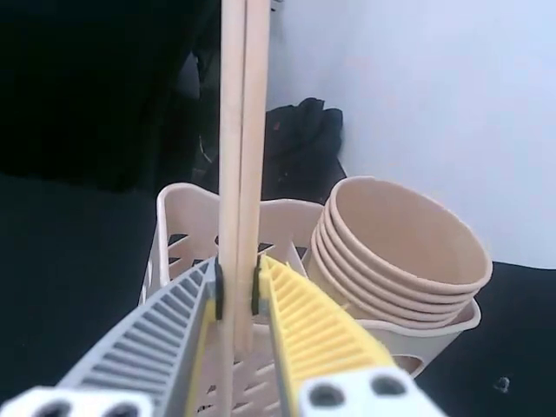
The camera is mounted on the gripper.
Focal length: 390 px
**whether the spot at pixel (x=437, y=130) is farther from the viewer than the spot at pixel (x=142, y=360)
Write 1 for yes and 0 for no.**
1

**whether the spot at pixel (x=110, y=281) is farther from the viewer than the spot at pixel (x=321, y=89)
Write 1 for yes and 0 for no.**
0

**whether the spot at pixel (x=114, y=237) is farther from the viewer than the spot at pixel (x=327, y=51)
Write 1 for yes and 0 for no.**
0

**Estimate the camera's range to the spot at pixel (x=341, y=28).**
118.0 cm

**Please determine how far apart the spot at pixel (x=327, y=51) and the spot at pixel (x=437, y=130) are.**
54.2 cm

